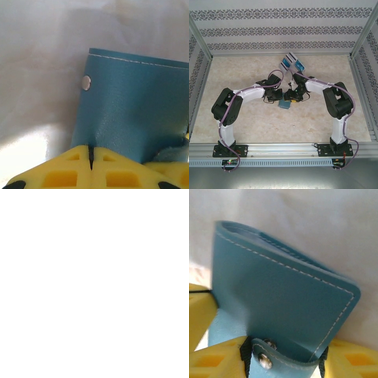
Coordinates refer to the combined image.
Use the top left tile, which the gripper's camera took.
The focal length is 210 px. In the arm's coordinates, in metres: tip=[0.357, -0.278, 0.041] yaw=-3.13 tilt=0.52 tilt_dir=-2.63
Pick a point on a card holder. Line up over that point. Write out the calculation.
Card holder: at (137, 106)
Where the gripper would land: (70, 134)
Offset right in the picture ≈ 0.023 m
Offset up in the picture ≈ 0.020 m
Picture right, in the arm's axes = (cos(yaw), sin(yaw)) = (cos(-3.13), sin(-3.13)) = (-1.000, -0.012)
Picture up, in the arm's axes = (-sin(yaw), cos(yaw)) = (0.012, -1.000)
Move = offset right × picture right + offset up × picture up = 0.023 × (-1.000, -0.012) + 0.020 × (0.012, -1.000) = (-0.023, -0.020) m
Target = tip + move = (0.357, -0.278) + (-0.023, -0.020) = (0.334, -0.298) m
Distance to move = √((-0.023)² + (-0.020)²) = 0.030 m
Lined up to begin with (within 0.02 m)? 0.030 ≥ 0.02, so no
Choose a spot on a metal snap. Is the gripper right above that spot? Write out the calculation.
Metal snap: at (86, 82)
Where the gripper would land: (70, 134)
Offset right in the picture ≈ 0.002 m
Offset up in the picture ≈ 0.032 m
Picture right, in the arm's axes = (cos(yaw), sin(yaw)) = (cos(-3.13), sin(-3.13)) = (-1.000, -0.012)
Picture up, in the arm's axes = (-sin(yaw), cos(yaw)) = (0.012, -1.000)
Move = offset right × picture right + offset up × picture up = 0.002 × (-1.000, -0.012) + 0.032 × (0.012, -1.000) = (-0.002, -0.032) m
Target = tip + move = (0.357, -0.278) + (-0.002, -0.032) = (0.355, -0.310) m
Distance to move = √((-0.002)² + (-0.032)²) = 0.032 m
Lined up (within 0.02 m)? 0.032 ≥ 0.02, so no
